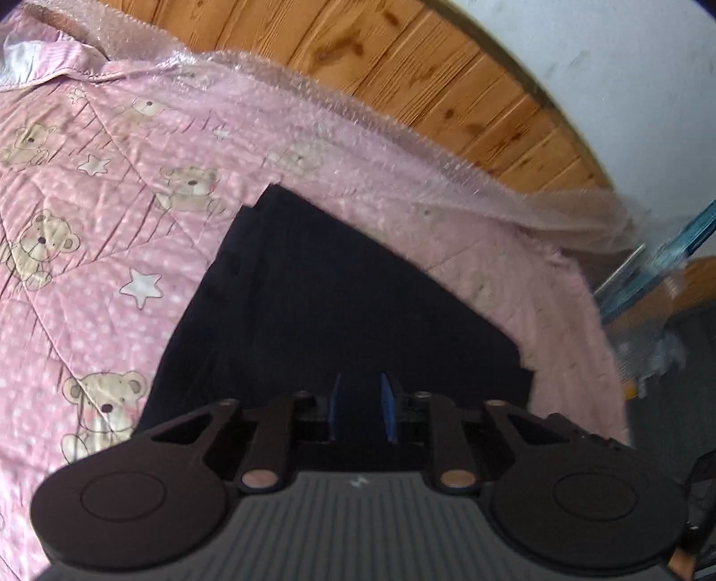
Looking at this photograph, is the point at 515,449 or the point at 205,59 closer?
the point at 515,449

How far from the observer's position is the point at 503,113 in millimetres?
379

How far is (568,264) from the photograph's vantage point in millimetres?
664

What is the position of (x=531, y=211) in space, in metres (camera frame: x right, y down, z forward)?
(0.298, -0.163, 0.516)

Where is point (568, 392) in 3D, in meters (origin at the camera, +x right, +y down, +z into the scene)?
(0.322, 0.137, 0.435)

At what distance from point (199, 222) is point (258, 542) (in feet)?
0.758

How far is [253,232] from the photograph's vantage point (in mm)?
245

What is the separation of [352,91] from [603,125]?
0.418 m

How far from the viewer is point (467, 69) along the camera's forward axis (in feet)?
1.058

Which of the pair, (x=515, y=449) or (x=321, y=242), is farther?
(x=321, y=242)

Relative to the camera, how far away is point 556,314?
1.735ft

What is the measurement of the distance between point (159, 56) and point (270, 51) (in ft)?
0.404

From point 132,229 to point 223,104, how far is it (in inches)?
7.43

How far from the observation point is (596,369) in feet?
1.865

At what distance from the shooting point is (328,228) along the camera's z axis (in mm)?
290

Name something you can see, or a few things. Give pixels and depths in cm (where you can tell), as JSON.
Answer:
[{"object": "dark navy garment", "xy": [340, 304]}, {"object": "wooden panel wall", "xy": [425, 72], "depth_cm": 32.6}, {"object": "pink teddy-bear quilt", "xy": [90, 250], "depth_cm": 16.3}]

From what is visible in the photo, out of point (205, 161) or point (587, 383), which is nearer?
point (205, 161)

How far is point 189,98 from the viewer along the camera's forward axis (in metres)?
0.267
